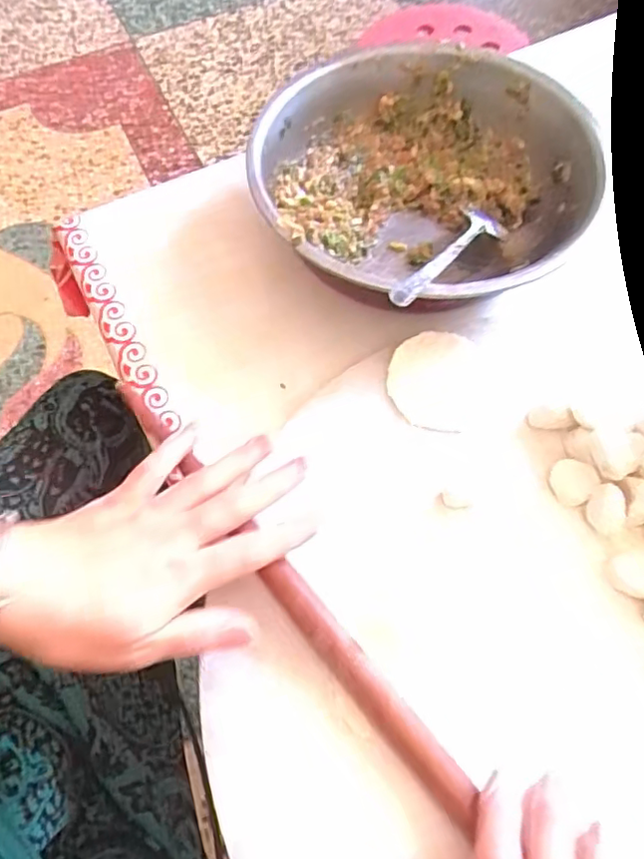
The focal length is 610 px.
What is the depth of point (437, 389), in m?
0.403
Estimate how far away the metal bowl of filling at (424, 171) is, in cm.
45.6
